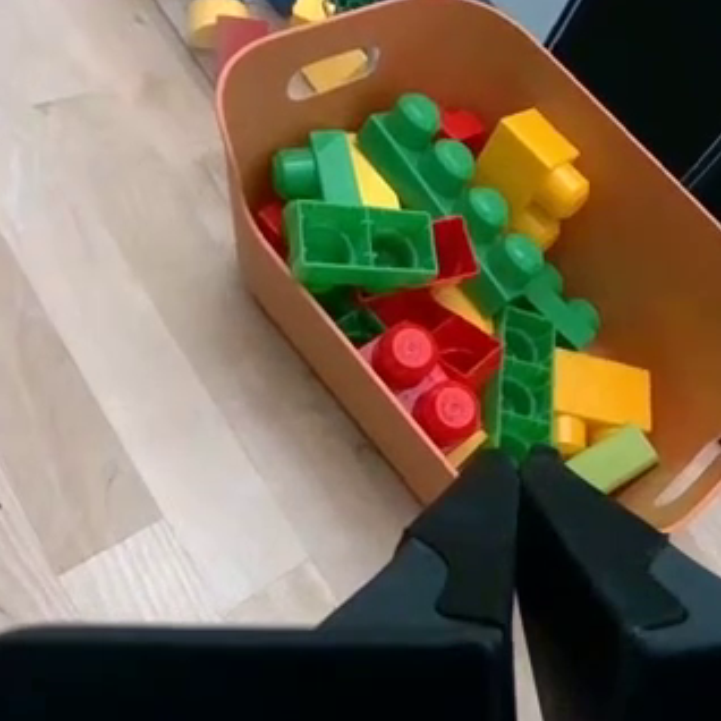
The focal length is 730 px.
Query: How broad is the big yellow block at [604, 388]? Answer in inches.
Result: About 1.5 inches, judging by the image.
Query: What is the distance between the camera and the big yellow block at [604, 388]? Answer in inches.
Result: It's roughly 15.9 inches from the lens.
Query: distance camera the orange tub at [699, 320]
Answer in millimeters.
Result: That's 389 millimeters.
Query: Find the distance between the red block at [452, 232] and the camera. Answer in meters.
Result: Roughly 0.371 meters from the viewpoint.
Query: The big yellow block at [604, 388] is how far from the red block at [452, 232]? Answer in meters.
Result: Best guess: 0.121 meters.
